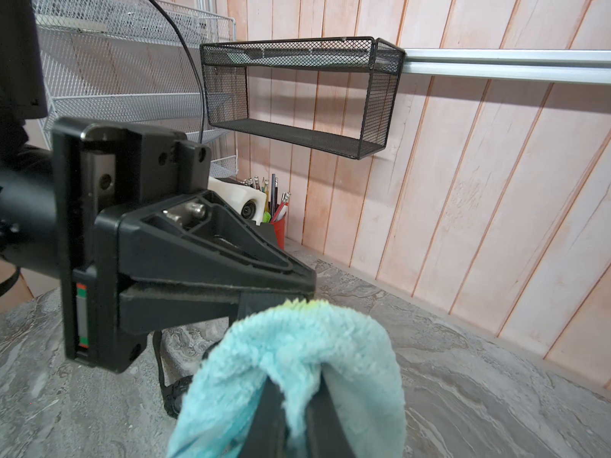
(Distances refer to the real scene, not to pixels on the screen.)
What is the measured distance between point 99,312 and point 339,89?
20.25 inches

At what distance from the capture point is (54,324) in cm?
40.5

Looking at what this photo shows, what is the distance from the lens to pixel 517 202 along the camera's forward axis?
40.0 cm

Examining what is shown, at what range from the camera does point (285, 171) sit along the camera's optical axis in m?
0.645

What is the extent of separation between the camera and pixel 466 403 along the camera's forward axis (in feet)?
1.154

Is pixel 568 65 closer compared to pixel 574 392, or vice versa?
pixel 568 65

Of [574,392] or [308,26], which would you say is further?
[308,26]

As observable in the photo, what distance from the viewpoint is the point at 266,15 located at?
52.4 cm

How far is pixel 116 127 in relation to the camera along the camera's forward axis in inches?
3.93

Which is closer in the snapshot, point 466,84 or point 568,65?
point 568,65

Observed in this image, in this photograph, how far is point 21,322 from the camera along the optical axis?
0.404 metres

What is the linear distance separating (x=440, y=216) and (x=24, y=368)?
67.8 centimetres

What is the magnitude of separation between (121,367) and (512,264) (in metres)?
0.523

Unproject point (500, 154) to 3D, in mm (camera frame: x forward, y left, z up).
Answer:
(395, -292, 105)

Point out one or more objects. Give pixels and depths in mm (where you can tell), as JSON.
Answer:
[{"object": "hanging strap", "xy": [160, 368], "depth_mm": 354}, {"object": "fluffy teal cloth", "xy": [301, 349]}]

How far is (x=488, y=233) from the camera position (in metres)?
0.434

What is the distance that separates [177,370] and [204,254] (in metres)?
0.339

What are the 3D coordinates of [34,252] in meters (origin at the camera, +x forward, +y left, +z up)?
(0.110, 0.122, -0.010)
